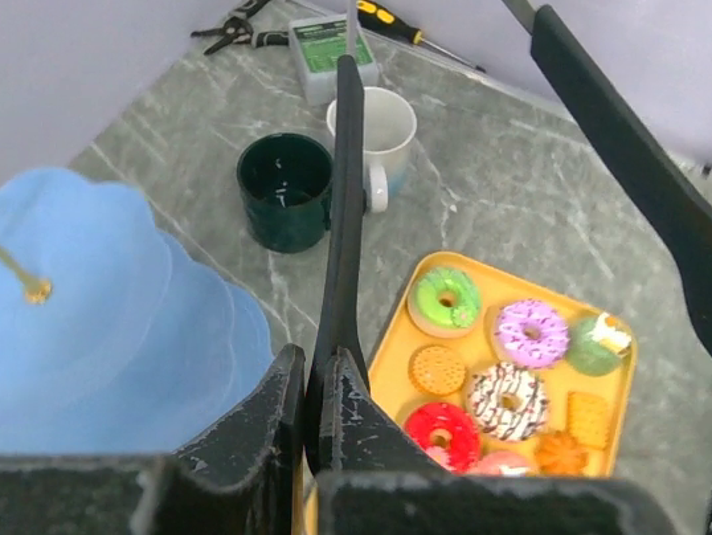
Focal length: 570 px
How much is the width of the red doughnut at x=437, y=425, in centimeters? The real width of the red doughnut at x=437, y=425 is roughly 3.7 cm.
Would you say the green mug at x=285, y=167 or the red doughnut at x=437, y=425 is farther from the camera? Between the green mug at x=285, y=167 and the red doughnut at x=437, y=425, the one lying at greater depth is the green mug.
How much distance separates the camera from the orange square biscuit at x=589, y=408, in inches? The camera sees the orange square biscuit at x=589, y=408 at a depth of 20.0 in.
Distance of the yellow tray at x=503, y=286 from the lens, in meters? The estimated depth of the yellow tray at x=503, y=286 from the camera is 0.571 m.
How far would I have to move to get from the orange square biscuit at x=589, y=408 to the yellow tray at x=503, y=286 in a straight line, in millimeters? As the crow flies, the orange square biscuit at x=589, y=408 to the yellow tray at x=503, y=286 is 139 mm.
